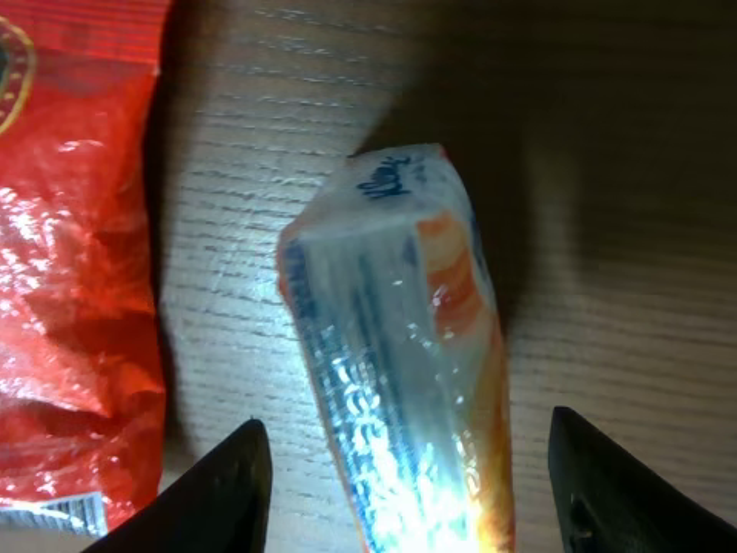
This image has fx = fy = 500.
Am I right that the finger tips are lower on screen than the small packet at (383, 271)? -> Yes
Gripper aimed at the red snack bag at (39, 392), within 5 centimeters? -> No
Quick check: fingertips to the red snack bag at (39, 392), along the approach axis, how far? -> 2.4 centimeters
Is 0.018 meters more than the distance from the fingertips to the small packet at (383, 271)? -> No
